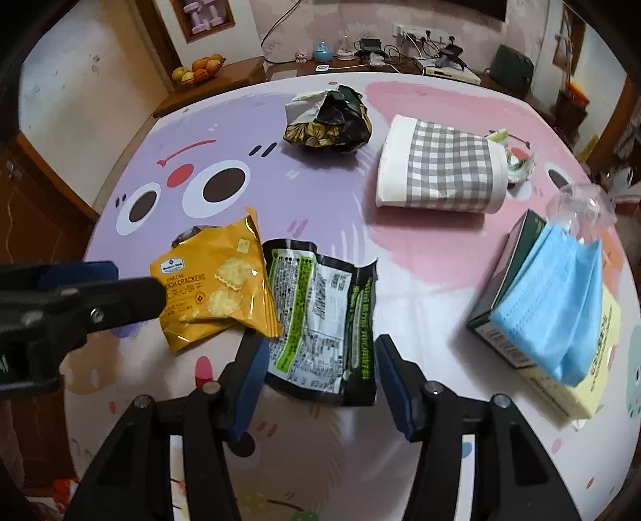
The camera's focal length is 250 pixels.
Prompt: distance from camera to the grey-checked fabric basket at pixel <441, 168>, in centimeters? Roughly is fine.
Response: 13 centimeters.

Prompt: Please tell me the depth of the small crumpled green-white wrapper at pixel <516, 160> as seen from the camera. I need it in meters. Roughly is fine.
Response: 0.17 meters.

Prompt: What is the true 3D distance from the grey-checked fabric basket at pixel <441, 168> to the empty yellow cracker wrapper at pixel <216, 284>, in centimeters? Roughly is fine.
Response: 15 centimeters.

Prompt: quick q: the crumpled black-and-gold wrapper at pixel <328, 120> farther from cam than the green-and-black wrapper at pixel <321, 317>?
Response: Yes.

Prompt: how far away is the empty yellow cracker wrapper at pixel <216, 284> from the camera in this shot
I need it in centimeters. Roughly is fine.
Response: 12 centimeters.

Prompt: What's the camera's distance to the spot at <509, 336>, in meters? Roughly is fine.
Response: 0.09 meters.

